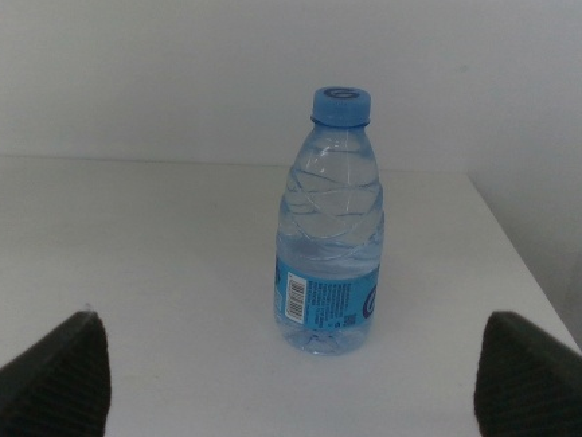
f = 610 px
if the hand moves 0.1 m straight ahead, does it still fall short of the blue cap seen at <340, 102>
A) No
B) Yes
B

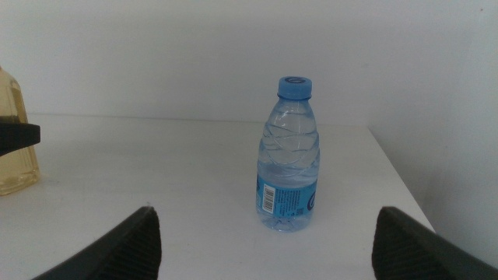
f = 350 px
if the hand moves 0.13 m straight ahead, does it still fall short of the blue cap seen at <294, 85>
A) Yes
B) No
A

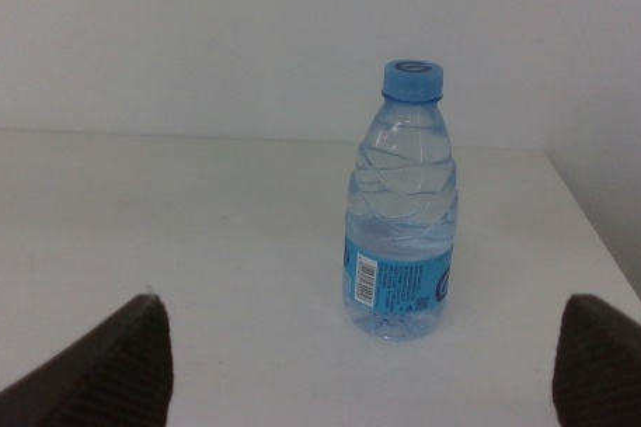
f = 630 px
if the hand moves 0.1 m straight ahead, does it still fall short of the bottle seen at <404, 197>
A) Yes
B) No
A

